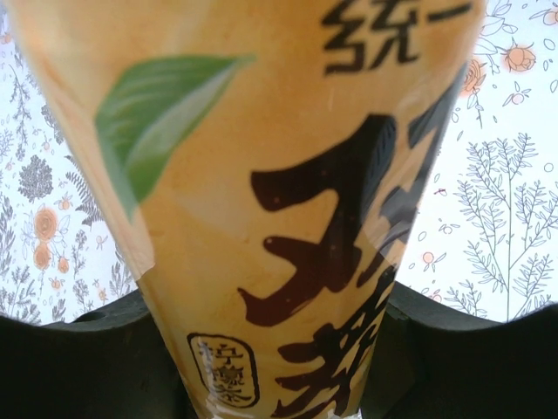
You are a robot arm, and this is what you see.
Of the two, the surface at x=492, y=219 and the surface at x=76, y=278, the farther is the surface at x=76, y=278.
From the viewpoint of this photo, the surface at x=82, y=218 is 403 mm away.
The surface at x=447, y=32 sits 43 mm from the camera.
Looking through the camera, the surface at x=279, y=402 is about 79 mm away.
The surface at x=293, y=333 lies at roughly 65 mm from the camera.
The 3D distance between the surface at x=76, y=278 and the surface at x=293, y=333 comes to 422 mm.
